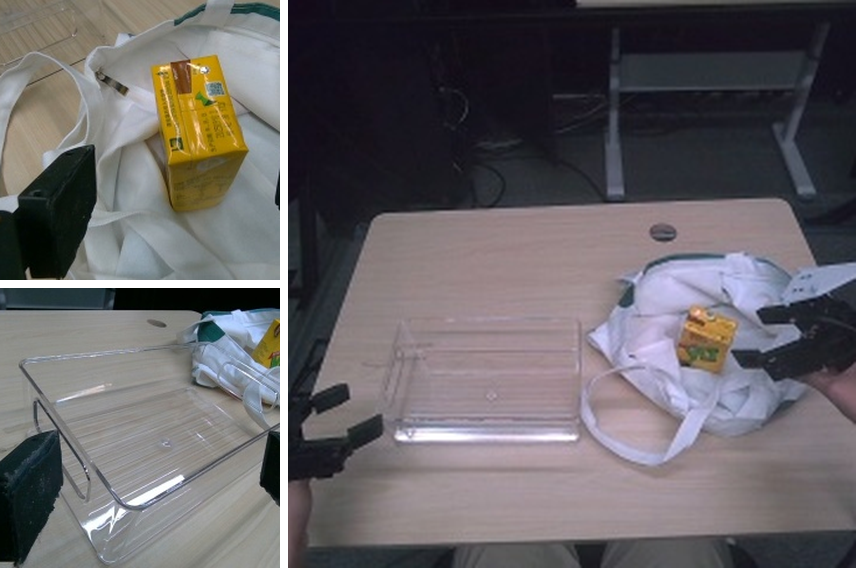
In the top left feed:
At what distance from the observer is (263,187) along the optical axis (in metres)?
0.225

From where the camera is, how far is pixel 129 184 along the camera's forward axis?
227 mm

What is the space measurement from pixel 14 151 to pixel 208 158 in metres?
0.197

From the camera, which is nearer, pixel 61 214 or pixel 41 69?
pixel 61 214

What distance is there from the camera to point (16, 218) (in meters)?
0.068

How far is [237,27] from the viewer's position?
0.249m

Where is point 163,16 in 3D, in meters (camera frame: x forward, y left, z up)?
(0.346, -0.031, 0.158)

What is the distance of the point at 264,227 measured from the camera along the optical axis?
0.209m

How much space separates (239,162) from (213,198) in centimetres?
6.1

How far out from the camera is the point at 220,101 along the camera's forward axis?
0.140m

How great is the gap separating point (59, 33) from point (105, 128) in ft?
0.553

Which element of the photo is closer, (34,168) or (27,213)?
(27,213)

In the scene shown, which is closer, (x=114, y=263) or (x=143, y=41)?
(x=114, y=263)

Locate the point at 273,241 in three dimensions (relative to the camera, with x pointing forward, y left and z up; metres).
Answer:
(0.202, -0.104, -0.080)

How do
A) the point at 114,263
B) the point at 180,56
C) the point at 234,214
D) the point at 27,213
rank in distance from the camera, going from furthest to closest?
the point at 180,56 → the point at 234,214 → the point at 114,263 → the point at 27,213

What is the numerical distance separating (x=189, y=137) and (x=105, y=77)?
0.480ft

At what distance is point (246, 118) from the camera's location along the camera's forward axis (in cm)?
26.2

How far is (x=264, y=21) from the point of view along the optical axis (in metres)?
0.240

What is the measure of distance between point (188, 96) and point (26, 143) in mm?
179

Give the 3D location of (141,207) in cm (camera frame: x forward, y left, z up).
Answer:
(21.1, -0.1, -5.2)

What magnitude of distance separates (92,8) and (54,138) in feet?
0.638

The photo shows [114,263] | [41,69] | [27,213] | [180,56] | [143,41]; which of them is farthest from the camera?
[41,69]

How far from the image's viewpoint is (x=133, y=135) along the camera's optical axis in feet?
0.706
